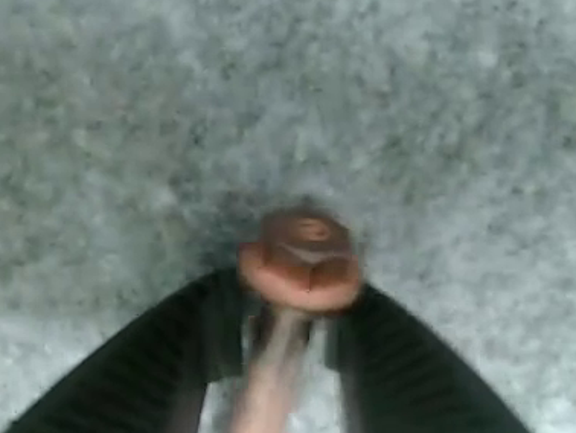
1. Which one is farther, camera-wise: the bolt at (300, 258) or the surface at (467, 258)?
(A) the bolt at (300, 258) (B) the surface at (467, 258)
B
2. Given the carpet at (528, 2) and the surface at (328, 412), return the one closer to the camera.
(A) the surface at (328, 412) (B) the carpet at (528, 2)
B
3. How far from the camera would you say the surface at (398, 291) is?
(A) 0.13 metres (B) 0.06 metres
A
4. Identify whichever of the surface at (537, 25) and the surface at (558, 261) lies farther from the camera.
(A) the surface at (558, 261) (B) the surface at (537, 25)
A
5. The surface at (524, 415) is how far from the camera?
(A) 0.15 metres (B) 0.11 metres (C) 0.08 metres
A
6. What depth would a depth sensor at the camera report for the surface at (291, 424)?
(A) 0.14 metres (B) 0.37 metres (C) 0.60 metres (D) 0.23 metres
A
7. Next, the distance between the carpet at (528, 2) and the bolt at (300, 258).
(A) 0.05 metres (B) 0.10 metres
A
